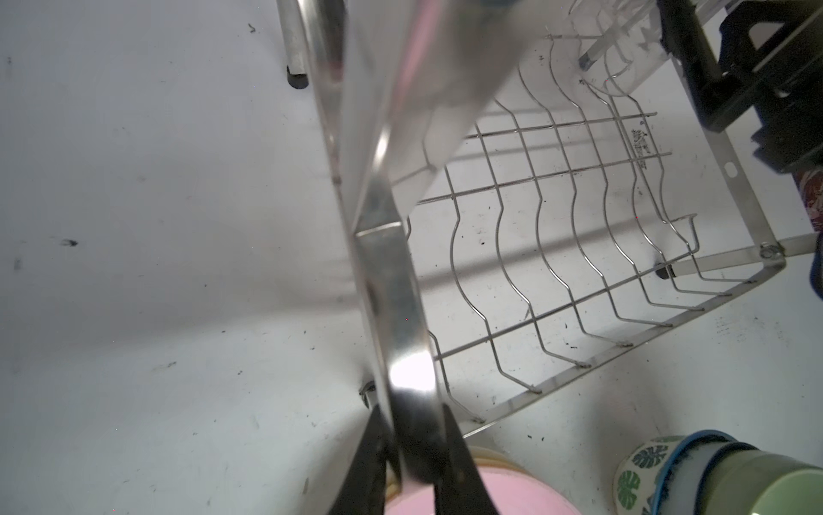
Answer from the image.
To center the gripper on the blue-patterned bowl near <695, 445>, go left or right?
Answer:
right
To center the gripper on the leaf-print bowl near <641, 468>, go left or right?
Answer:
right
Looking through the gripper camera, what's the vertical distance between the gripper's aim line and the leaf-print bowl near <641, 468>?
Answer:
13.1 cm down
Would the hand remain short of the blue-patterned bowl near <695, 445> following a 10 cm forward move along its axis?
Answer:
no
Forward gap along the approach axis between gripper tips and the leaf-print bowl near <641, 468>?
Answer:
5.4 cm
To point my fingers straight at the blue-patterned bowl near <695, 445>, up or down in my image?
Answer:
down
